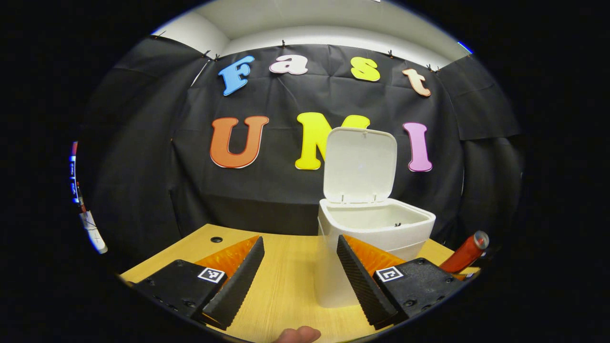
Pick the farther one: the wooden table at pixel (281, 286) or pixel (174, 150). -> It's pixel (174, 150).
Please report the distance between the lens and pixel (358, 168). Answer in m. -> 0.335 meters or so.
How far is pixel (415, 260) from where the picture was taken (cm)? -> 6.7 centimeters from the camera.
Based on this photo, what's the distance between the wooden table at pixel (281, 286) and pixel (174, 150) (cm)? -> Somewhere around 80.6 centimeters.
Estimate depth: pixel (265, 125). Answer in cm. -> 60.9 centimeters.
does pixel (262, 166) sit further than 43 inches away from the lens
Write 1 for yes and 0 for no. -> 0
